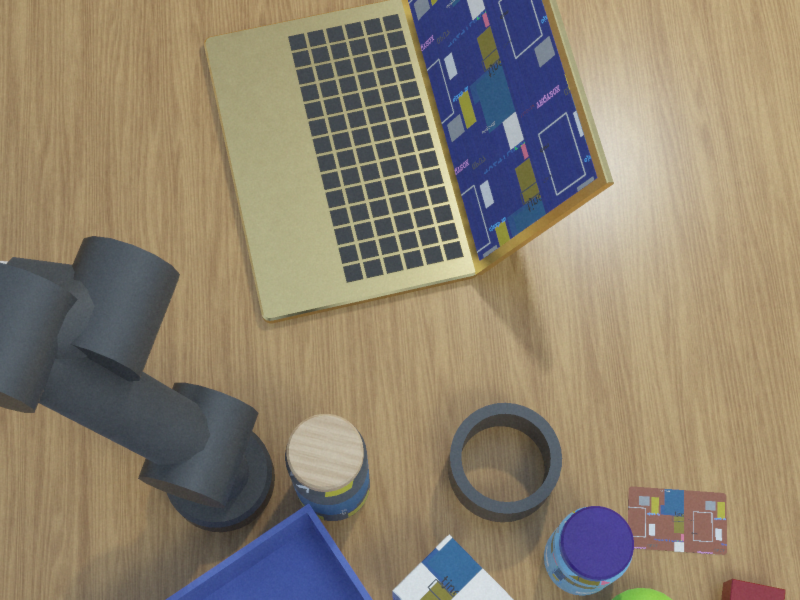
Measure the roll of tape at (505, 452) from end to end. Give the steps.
Real span ≈ 10.0 cm
Endpoints: (505, 403), (505, 521)
Span in pixels = 521 - 403 = 118 px
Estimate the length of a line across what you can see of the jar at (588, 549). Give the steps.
Real span ≈ 6.0 cm
Endpoints: (561, 522), (617, 578)
Span in pixels = sqrt((617 - 561)^2 + (578 - 522)^2) = 79 px
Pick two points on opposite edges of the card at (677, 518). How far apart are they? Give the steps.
Real span ≈ 5.3 cm
Endpoints: (675, 551), (679, 490)
Span in pixels = sqrt((679 - 675)^2 + (551 - 490)^2) = 61 px
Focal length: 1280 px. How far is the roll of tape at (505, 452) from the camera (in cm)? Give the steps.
Depth = focal length * real span / span in pixels = 1280 * 10.0 / 118 = 108.5 cm
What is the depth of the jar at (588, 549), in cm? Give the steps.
Depth = focal length * real span / span in pixels = 1280 * 6.0 / 79 = 97.2 cm
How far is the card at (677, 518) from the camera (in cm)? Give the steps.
Depth = focal length * real span / span in pixels = 1280 * 5.3 / 61 = 111.2 cm
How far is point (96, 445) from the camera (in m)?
1.135
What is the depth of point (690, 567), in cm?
110.3
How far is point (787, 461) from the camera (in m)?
1.133
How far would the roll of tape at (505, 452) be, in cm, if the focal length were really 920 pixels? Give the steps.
Depth = focal length * real span / span in pixels = 920 * 10.0 / 118 = 78.0 cm
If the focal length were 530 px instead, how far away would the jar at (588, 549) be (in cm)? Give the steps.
Depth = focal length * real span / span in pixels = 530 * 6.0 / 79 = 40.3 cm
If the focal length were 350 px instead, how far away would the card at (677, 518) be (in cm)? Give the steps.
Depth = focal length * real span / span in pixels = 350 * 5.3 / 61 = 30.4 cm
